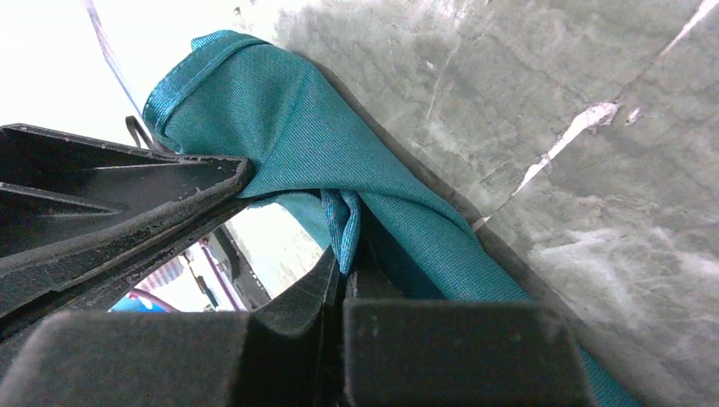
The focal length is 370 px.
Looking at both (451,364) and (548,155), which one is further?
(548,155)

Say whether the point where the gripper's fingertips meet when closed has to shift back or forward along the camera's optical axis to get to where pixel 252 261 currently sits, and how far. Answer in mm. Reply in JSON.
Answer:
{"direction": "forward", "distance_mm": 194}

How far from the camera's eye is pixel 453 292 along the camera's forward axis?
93 millimetres

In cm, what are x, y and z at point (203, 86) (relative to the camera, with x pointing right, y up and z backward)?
(-5.3, 3.8, -11.9)

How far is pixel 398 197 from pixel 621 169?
52 mm

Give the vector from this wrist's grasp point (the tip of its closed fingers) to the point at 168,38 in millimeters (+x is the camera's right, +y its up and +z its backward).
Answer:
(-135, 135, -110)

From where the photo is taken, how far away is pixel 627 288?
3.00 inches

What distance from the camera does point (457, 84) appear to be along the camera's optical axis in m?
0.088

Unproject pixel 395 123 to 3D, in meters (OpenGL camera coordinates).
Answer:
(0.009, 0.024, -0.110)

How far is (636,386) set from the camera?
84 millimetres

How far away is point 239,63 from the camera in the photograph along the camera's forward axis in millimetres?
120

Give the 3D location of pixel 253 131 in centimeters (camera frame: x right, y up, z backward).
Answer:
(-3.7, 2.3, -12.1)

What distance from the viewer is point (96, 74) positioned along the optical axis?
0.546 metres

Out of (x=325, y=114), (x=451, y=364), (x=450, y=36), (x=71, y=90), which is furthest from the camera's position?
(x=71, y=90)

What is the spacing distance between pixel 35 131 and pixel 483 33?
13.5 centimetres

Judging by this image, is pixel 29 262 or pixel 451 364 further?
pixel 29 262

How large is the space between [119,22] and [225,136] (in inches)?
13.79

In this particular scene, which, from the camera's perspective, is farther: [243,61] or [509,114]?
[243,61]

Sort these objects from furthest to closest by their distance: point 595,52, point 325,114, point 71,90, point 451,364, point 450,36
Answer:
point 71,90, point 325,114, point 450,36, point 595,52, point 451,364

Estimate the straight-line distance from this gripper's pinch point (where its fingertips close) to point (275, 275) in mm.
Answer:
172

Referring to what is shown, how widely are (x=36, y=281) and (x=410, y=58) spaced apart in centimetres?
10.7

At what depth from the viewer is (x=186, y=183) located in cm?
10.9

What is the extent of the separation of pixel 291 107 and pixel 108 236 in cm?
6.4

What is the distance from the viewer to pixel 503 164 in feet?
0.286

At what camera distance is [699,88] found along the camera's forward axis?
55 mm

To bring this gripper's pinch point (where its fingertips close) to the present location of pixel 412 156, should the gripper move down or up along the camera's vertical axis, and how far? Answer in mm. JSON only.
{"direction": "up", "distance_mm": 32}
